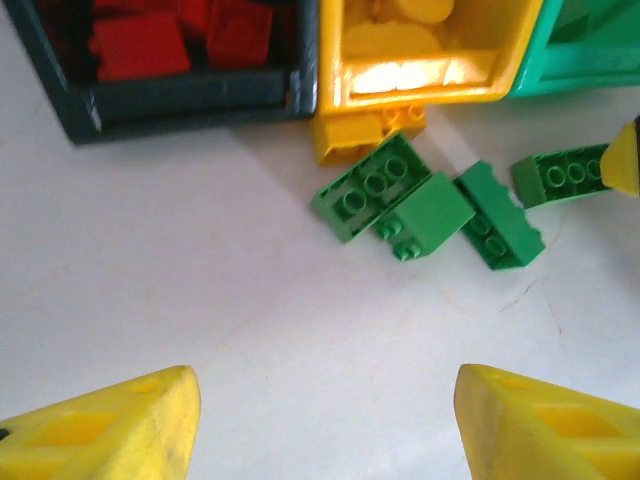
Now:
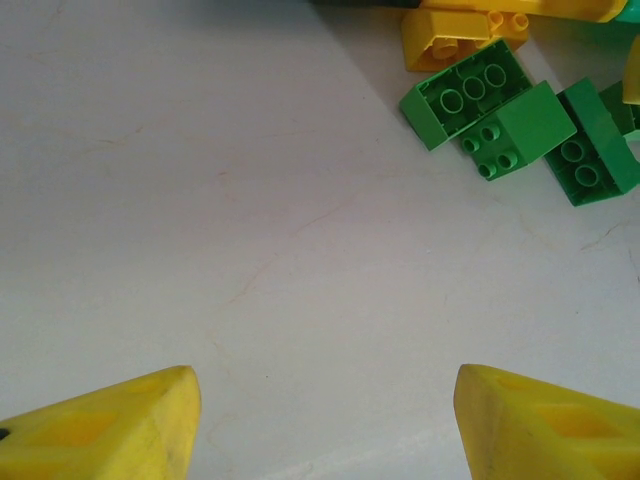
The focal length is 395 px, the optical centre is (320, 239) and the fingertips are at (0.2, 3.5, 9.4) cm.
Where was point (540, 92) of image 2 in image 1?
[436, 182]
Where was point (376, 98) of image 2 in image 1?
[290, 201]
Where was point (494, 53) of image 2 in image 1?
[393, 146]
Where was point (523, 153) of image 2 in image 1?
[424, 243]
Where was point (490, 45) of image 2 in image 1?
[390, 139]
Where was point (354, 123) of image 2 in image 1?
[270, 229]
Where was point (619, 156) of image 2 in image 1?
[519, 230]
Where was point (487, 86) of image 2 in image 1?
[389, 179]
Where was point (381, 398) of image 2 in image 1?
out of view
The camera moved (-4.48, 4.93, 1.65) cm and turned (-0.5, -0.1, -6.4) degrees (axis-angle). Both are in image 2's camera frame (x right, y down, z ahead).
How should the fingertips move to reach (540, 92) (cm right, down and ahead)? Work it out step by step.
Same point in image 1: (436, 182)
Lens distortion: small
Corrected for the turn = (436, 182) rotated by (0.5, 0.1, 6.4) degrees = (443, 192)
Parallax in y = 192 - 92 = 100 px
Pixels from centre = 192 - 239 = -47 px
Depth = (focal length * move down - pixels from centre * move ahead) / parallax = (395 * 4.93 - (-47) * 1.65) / 100 = (1947.35 - (-77.55)) / 100 = 2024.9 / 100 = 20.2 cm
Right of the camera ~ 11.4 cm
Down from the camera ~ -7.7 cm
Offset = (right, down, depth) - fingertips = (11.4, -7.7, 20.2) - (0.2, 3.5, 9.4) = (11.2, -11.2, 10.8) cm
Would closing now pinch that exact spot? no
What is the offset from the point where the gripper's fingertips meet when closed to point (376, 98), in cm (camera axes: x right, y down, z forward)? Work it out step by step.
Same point in image 1: (290, 201)
Lens distortion: small
Corrected for the turn = (290, 201) rotated by (0.5, 0.1, 6.4) degrees = (295, 194)
Parallax in y = 194 - 98 = 96 px
Pixels from centre = 194 - 239 = -45 px
Depth = (focal length * move down - pixels from centre * move ahead) / parallax = (395 * 4.93 - (-45) * 1.65) / 96 = (1947.35 - (-74.25)) / 96 = 2021.6 / 96 = 21.1 cm
Right of the camera = (x - centre x) * depth / focal length = (376 - 320) * 21.1 / 395 = 3.0 cm
Down from the camera = (y - centre y) * depth / focal length = (98 - 239) * 21.1 / 395 = -7.5 cm
Offset = (right, down, depth) - fingertips = (3.0, -7.5, 21.1) - (0.2, 3.5, 9.4) = (2.8, -11.0, 11.7) cm
Would closing now pinch that exact spot? no
